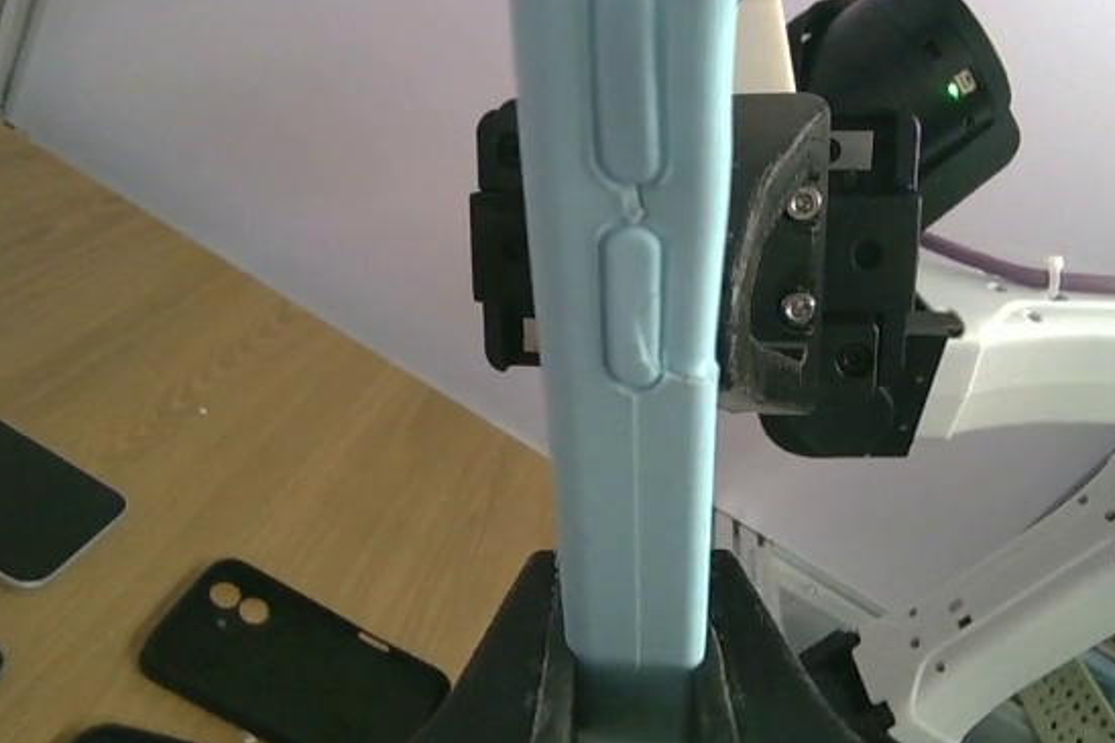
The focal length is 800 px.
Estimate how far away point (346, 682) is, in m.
0.422
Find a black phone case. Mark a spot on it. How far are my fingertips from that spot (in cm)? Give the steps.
Where the fingertips would meet: at (636, 600), depth: about 9.5 cm
Black phone case: at (322, 691), depth: about 41.0 cm
Ahead = object depth - fingertip depth = 41.0 - 9.5 = 31.5 cm
Right of the fingertips: about -16.0 cm
Down from the fingertips: about 16.1 cm
Distance = sqrt(ahead^2 + right^2 + down^2) = sqrt(31.5^2 + (-16.0)^2 + 16.1^2) = 38.8 cm
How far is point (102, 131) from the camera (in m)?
0.681
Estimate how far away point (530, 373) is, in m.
0.734
